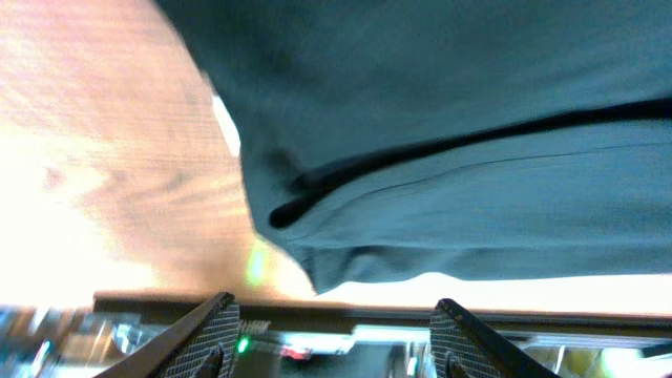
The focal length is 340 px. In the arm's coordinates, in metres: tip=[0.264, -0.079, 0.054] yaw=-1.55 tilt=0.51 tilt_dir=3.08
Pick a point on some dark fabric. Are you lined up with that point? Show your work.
Dark fabric: pixel (358, 82)
Going straight down, the gripper lands at: (343, 139)
Gap right in the picture: about 0.005 m
Gap up in the picture: about 0.028 m
Picture right, in the arm's axes = (cos(yaw), sin(yaw)) = (cos(-1.55), sin(-1.55)) = (0.021, -1.000)
Picture up, in the arm's axes = (-sin(yaw), cos(yaw)) = (1.000, 0.021)
Move = gap right * picture right + gap up * picture up = 0.005 * (0.021, -1.000) + 0.028 * (1.000, 0.021) = (0.028, -0.004) m
Goal = tip + move = (0.264, -0.079) + (0.028, -0.004) = (0.292, -0.083) m
Distance to move = sqrt(0.028^2 + (-0.004)^2) = 0.028 m
Lined up (within 0.02 m)? 0.028 >= 0.02, so no
